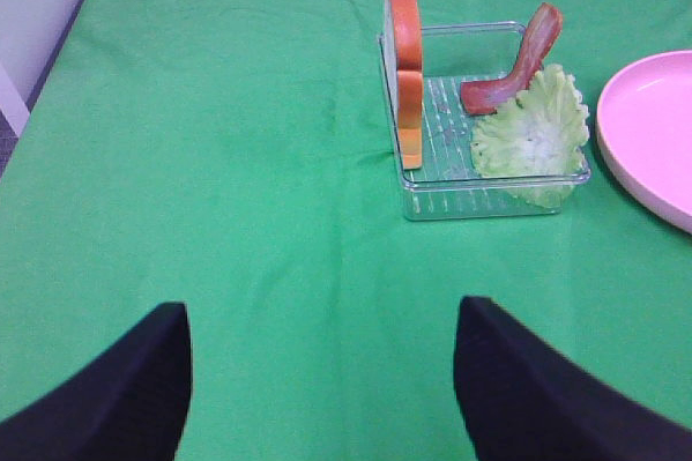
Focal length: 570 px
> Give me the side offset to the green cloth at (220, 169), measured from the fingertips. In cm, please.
Roughly 8.0 cm left.
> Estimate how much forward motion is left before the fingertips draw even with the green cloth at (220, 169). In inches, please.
Around 14.2 in to go.
